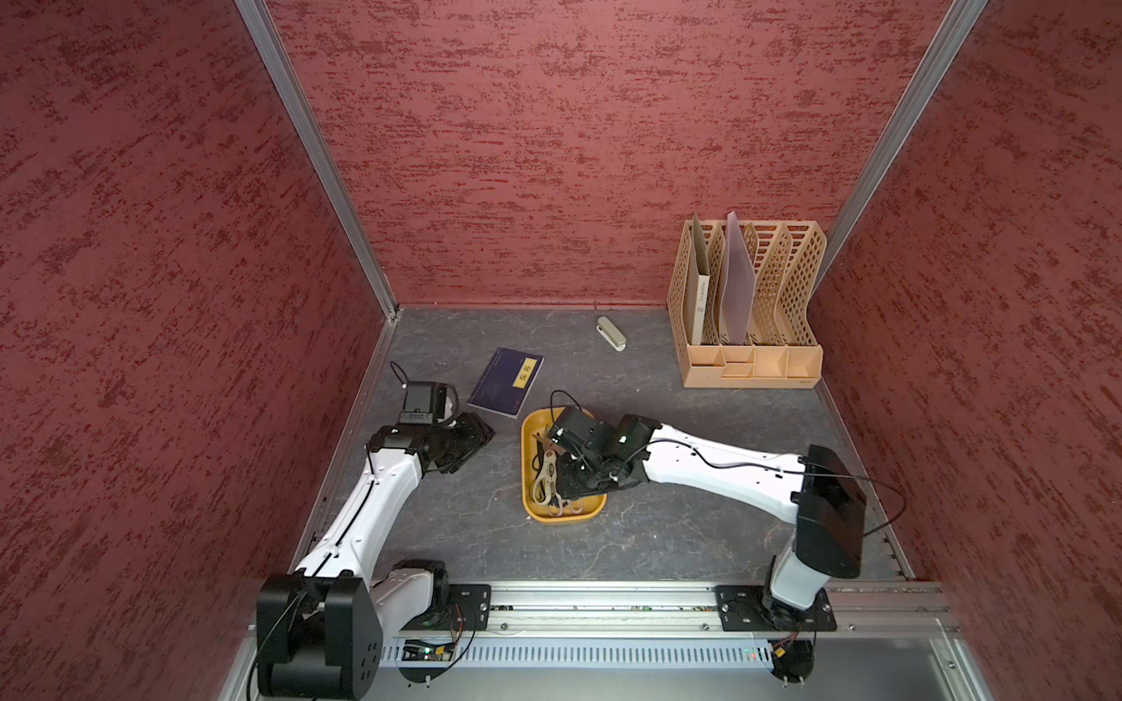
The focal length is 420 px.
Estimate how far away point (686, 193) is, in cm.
98.9
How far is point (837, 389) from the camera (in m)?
1.089
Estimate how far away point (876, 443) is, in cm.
94.7
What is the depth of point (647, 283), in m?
1.208
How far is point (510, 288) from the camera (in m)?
1.217
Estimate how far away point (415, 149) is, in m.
0.911
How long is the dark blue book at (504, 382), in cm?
18.5
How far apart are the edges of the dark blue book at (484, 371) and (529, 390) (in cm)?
13.2
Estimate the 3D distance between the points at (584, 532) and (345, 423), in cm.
64.7
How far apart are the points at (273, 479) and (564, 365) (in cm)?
65.3
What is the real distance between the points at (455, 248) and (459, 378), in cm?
34.6
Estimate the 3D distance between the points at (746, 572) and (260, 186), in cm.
113.4
